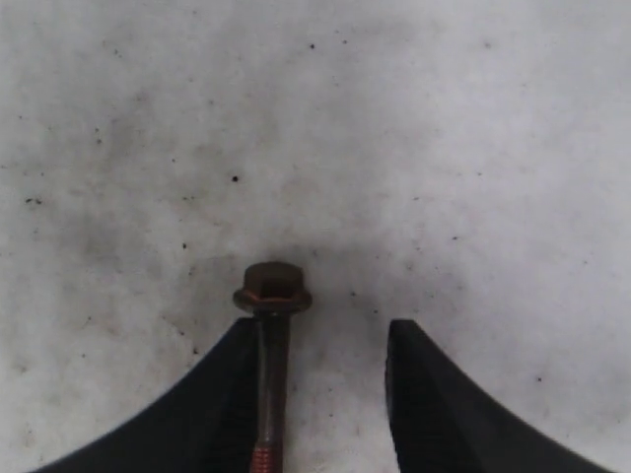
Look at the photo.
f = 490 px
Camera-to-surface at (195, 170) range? 5.4 inches
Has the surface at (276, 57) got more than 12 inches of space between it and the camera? no
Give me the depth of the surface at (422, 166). 5.2 inches
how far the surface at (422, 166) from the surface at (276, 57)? 2.0 inches
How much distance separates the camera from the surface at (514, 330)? 5.2 inches
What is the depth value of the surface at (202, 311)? 5.5 inches
